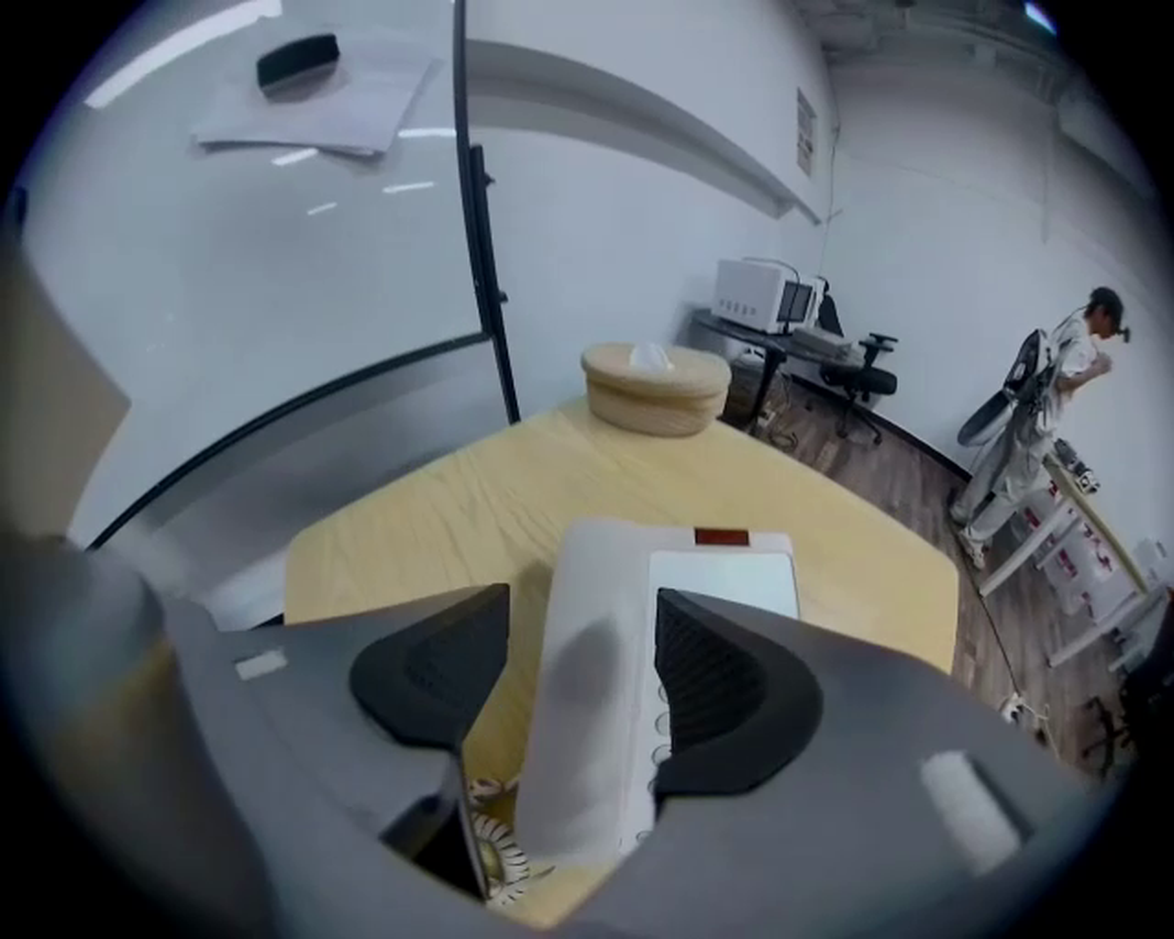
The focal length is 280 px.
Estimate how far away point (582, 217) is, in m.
0.71
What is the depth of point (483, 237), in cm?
36.2
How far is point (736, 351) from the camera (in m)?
1.67
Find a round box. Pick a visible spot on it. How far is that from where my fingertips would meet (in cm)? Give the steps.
Where the fingertips would meet: at (571, 593), depth ≈ 10.7 cm
Round box: at (657, 386), depth ≈ 32.1 cm
Forward = object depth − fingertip depth = 32.1 − 10.7 = 21.4 cm
Right of the fingertips ≈ 9.0 cm
Down from the fingertips ≈ -14.5 cm
Distance = √(forward² + right² + down²) = √(21.4² + 9.0² + (-14.5)²) = 27.4 cm
